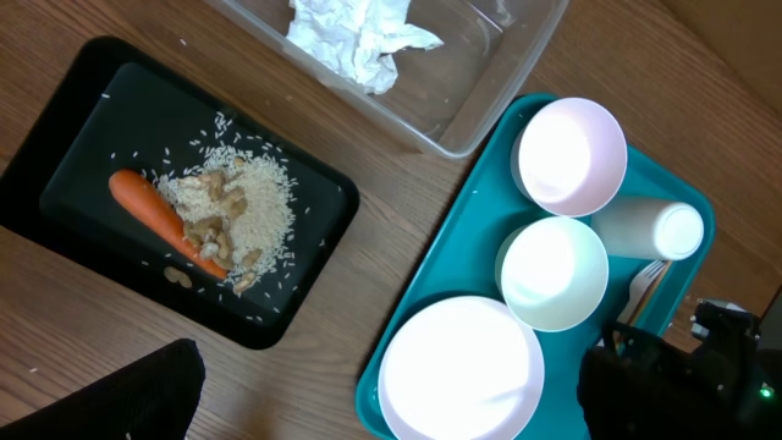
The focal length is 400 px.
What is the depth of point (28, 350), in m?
0.37
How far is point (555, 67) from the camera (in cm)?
44.1
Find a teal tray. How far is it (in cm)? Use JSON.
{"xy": [493, 209], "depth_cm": 44.0}
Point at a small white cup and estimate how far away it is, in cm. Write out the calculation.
Position in the image: (552, 258)
Edge pixels: (505, 298), (604, 248)
Span in the image = √((604 − 505)² + (298 − 248)²) = 111 px
True span ≈ 11.5 cm
Distance = focal length × true span ÷ span in the image = 400 × 11.5 ÷ 111 = 41.4 cm
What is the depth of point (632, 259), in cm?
46.9
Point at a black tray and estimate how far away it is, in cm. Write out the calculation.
Position in the image: (126, 109)
Edge pixels: (124, 284), (230, 108)
Span in the image = √((230 − 124)² + (284 − 108)²) = 205 px
True span ≈ 19.8 cm
Distance = focal length × true span ÷ span in the image = 400 × 19.8 ÷ 205 = 38.6 cm
